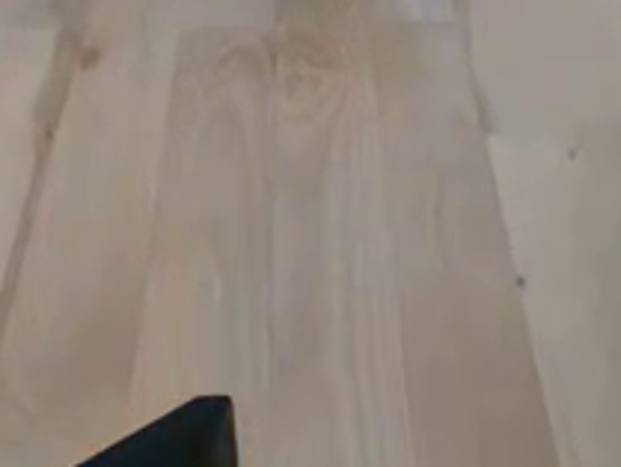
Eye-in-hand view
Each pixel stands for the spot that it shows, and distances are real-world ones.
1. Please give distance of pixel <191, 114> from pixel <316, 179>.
2.8 inches
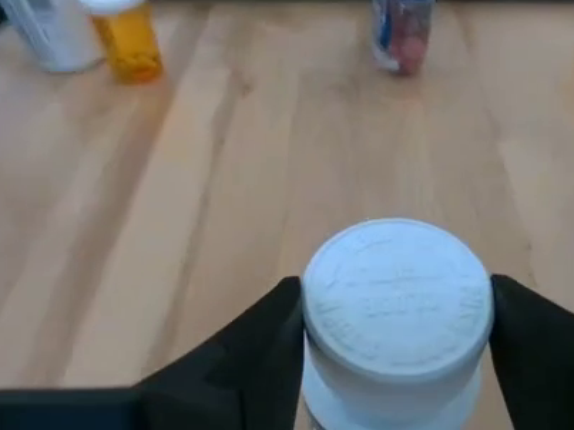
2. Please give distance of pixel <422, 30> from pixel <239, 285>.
9.0 inches
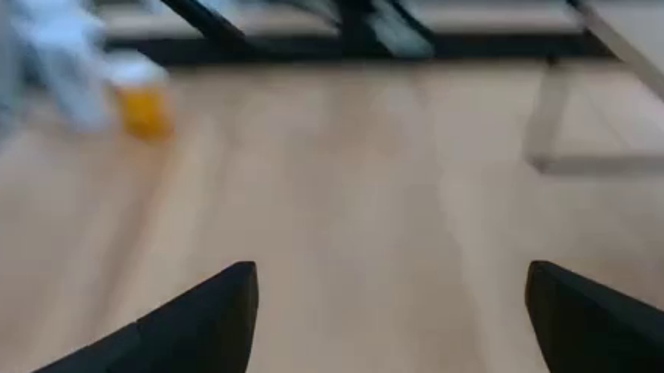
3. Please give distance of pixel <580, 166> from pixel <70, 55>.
18.0 inches
